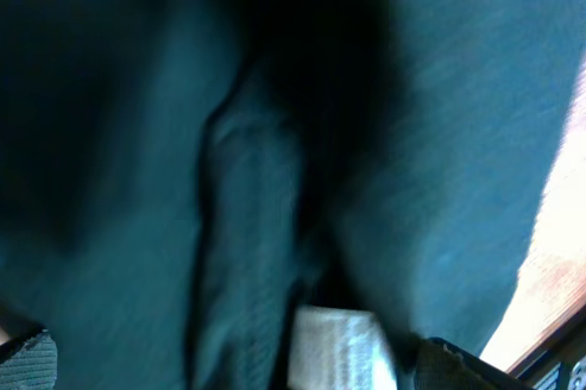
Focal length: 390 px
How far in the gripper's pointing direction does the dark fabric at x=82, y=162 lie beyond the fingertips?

22mm

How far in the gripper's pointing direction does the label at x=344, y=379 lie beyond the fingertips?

6mm

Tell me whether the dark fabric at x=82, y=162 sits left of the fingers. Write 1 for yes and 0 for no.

1

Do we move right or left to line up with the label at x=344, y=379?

right

